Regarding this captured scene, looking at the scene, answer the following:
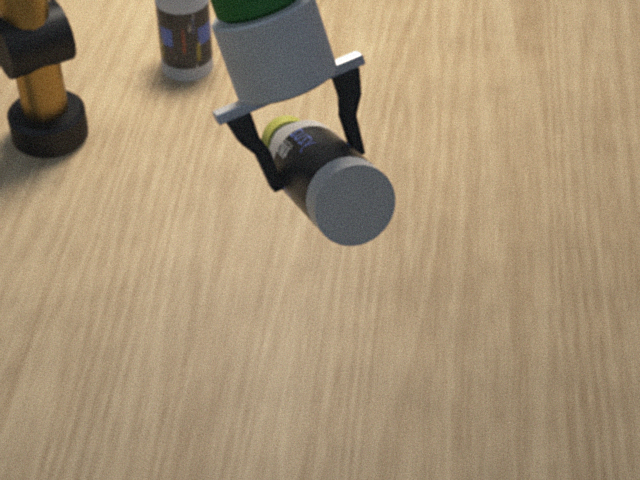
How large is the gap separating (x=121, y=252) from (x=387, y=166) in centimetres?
26.7

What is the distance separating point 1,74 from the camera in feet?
4.182

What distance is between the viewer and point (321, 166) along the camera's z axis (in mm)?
641

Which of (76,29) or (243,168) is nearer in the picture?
(243,168)

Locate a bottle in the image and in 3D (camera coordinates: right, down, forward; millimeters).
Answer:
[330,180], at (5, -31, 627)

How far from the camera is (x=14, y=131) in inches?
45.73

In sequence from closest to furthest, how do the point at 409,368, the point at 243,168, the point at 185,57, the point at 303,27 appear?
the point at 303,27, the point at 409,368, the point at 243,168, the point at 185,57

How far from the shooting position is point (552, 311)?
1.030 metres

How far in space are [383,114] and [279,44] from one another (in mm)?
601

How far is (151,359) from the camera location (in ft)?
3.254

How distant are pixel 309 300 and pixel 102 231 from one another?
20.6 centimetres

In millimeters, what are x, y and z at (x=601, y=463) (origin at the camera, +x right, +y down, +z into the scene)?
(211, 168, 917)

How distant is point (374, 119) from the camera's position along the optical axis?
1.220 metres

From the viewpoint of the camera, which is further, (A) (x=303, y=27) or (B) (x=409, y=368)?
(B) (x=409, y=368)

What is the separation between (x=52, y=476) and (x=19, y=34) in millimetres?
407

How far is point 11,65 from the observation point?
1.096m

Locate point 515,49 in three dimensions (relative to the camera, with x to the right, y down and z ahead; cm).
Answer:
(20.9, -20.4, 130.7)

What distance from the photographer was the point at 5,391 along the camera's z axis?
0.968 metres
